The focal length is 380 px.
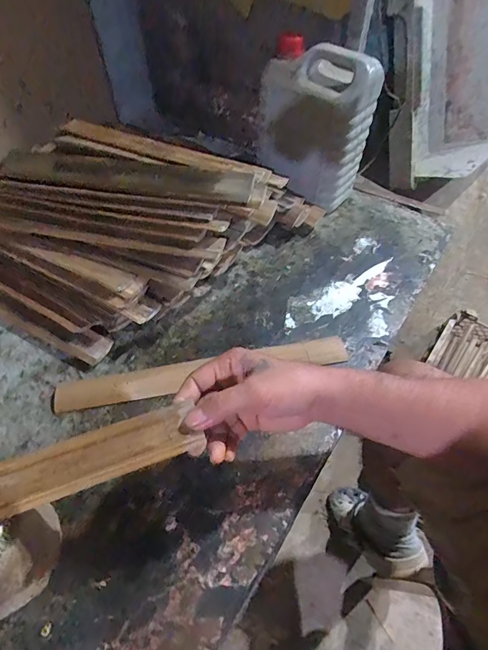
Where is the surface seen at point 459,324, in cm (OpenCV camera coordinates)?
(54.2, -0.2, 96.6)

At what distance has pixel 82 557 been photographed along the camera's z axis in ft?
1.199

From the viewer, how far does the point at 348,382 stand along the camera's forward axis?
13.45 inches

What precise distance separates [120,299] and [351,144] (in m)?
0.418

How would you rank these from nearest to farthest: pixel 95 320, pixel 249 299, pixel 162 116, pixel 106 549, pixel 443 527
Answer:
pixel 106 549
pixel 443 527
pixel 95 320
pixel 249 299
pixel 162 116

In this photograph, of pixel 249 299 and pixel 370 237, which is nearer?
pixel 249 299

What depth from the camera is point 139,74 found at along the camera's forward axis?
0.819 meters

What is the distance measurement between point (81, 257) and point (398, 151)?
0.834 meters

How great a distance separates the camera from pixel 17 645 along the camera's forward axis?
12.75 inches

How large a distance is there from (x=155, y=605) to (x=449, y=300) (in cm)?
102.7

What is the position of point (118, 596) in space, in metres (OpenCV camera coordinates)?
(-0.113, 0.245, 0.347)

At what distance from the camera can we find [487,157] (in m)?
1.142

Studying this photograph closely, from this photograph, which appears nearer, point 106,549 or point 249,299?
point 106,549

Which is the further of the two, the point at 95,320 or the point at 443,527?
the point at 95,320

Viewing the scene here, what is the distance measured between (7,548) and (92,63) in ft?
2.842

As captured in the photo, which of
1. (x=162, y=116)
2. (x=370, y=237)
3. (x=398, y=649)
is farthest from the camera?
(x=162, y=116)

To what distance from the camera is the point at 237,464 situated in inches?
16.51

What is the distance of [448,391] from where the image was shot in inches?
14.06

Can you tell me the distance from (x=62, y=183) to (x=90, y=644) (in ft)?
1.755

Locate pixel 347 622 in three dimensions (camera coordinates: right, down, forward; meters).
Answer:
(0.205, 0.587, 0.756)

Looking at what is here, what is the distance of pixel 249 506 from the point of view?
0.394 metres

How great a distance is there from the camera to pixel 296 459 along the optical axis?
1.379ft

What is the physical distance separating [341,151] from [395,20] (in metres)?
0.506
